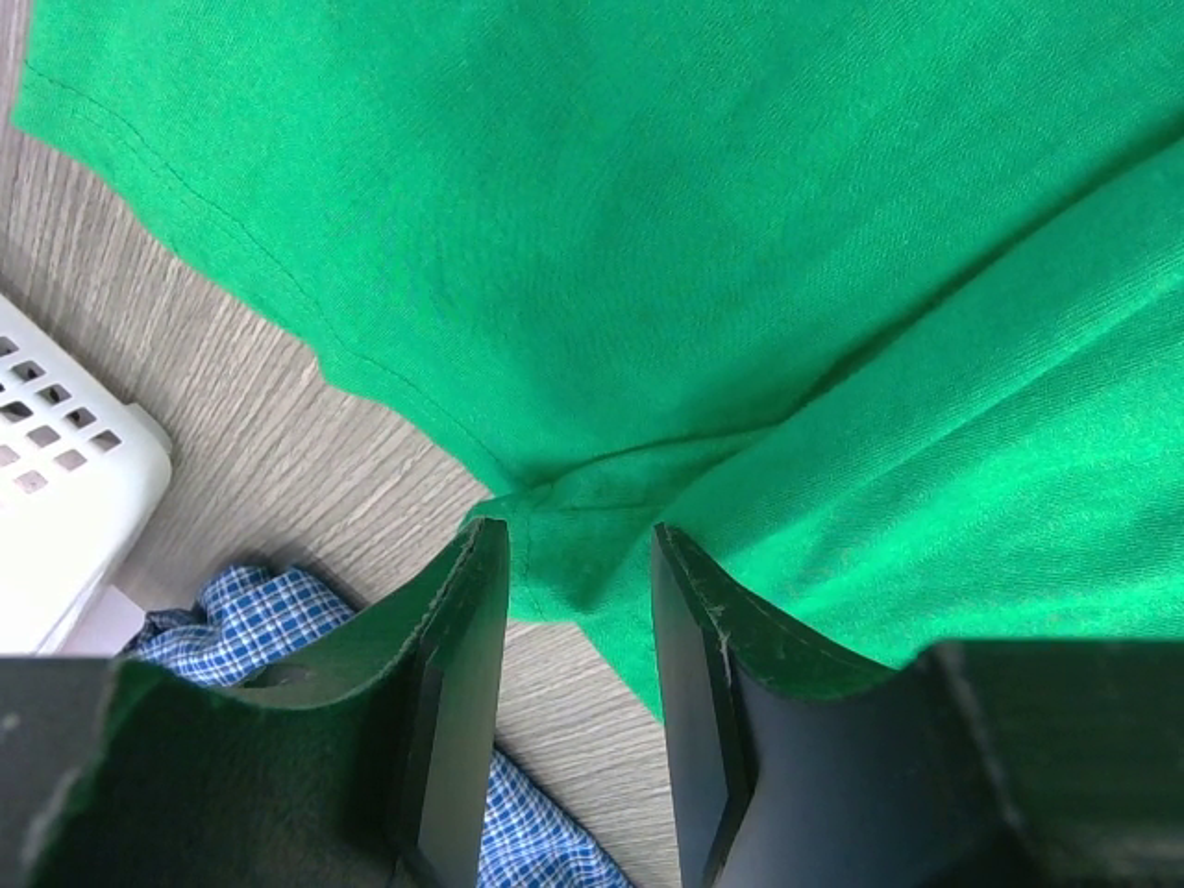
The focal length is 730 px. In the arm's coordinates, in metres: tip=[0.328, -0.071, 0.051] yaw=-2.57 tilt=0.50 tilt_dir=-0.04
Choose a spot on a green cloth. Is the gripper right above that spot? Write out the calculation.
Green cloth: pixel (803, 282)
Going straight down, the gripper lands at: (622, 470)
Offset right in the image ≈ 0.033 m
Offset up in the image ≈ 0.050 m
Image right, in the arm's axes = (cos(yaw), sin(yaw)) = (cos(-2.57), sin(-2.57)) = (-0.841, -0.541)
Image up, in the arm's axes = (-sin(yaw), cos(yaw)) = (0.541, -0.841)
Move = offset right × image right + offset up × image up = 0.033 × (-0.841, -0.541) + 0.050 × (0.541, -0.841) = (-0.001, -0.060) m
Target = tip + move = (0.328, -0.071) + (-0.001, -0.060) = (0.327, -0.131) m
Distance to move = √((-0.001)² + (-0.060)²) = 0.060 m
Lined up (within 0.02 m)? 0.060 ≥ 0.02, so no
